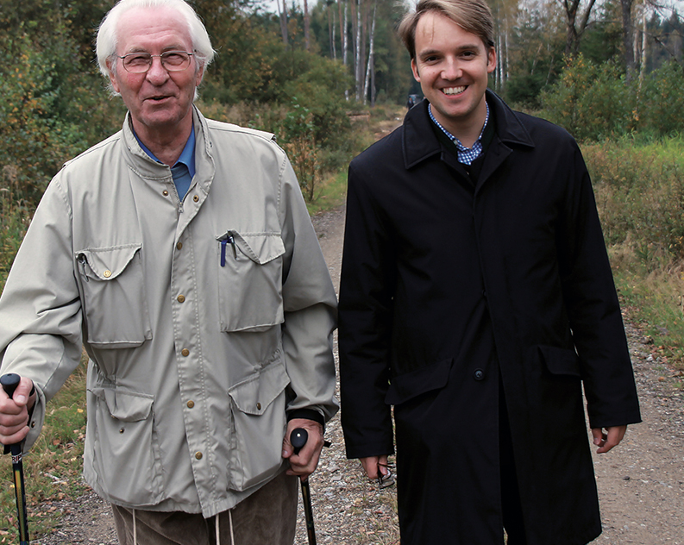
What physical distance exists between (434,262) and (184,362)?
795 mm

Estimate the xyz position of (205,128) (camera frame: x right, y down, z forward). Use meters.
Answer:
(-0.43, -0.45, 2.25)

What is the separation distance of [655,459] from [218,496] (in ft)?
11.0

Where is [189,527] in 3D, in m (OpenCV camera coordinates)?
(-0.46, 0.77, 2.18)

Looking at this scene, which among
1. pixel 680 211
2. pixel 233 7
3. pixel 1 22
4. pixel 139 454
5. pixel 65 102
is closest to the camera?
pixel 139 454

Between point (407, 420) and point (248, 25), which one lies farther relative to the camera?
point (248, 25)

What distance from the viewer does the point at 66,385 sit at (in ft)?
17.7

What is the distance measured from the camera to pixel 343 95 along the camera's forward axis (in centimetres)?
2769

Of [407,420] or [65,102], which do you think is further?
[65,102]

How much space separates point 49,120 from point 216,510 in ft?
27.1

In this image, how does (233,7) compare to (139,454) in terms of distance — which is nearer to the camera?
(139,454)

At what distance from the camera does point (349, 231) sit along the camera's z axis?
2.30m

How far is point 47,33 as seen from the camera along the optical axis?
45.1 ft

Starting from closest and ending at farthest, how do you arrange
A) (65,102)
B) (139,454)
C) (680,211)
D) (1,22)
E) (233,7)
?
(139,454)
(680,211)
(65,102)
(1,22)
(233,7)

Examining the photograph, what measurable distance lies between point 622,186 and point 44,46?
9.98 metres

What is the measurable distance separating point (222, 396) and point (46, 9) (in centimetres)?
1621

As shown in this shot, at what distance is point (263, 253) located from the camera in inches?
84.9

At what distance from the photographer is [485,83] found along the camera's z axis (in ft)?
7.16

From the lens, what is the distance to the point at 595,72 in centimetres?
1676

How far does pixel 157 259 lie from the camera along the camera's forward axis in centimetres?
208

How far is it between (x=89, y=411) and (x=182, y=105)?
3.18 feet

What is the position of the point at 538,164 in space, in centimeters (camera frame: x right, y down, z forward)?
(60, -33, 222)

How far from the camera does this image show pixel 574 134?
15.3 metres
